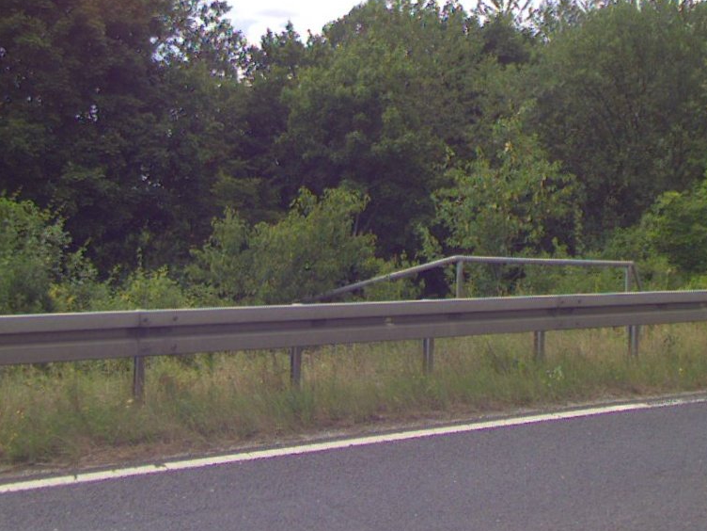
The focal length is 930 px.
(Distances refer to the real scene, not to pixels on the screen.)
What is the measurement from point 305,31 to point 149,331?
29692 millimetres

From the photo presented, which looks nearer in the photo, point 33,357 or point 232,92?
point 33,357

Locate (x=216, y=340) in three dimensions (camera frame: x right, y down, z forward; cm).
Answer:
(-98, 51, 657)

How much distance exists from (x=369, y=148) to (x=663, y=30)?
932 centimetres

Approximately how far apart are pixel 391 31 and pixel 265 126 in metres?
5.25

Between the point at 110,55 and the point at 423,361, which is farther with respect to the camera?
the point at 110,55

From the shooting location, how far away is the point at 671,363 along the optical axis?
8822mm

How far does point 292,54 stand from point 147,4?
6.36 meters

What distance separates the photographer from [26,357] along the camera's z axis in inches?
228

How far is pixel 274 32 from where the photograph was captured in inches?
1370

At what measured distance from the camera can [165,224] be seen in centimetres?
3352

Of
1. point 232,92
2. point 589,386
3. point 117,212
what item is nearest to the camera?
point 589,386

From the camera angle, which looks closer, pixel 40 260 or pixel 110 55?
pixel 40 260

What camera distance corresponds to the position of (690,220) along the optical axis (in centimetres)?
1930

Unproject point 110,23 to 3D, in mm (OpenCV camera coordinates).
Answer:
(-7405, -7064, 27213)

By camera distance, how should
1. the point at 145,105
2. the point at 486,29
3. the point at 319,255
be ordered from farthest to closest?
1. the point at 486,29
2. the point at 145,105
3. the point at 319,255

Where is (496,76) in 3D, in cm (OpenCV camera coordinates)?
(447, -574, 2944)

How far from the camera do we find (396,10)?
3065 centimetres

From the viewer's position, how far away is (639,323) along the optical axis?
36.4ft

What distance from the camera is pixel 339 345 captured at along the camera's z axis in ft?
28.6

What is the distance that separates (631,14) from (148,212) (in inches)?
663

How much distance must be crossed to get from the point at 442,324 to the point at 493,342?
1.18 m

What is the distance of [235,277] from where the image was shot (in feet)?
32.5
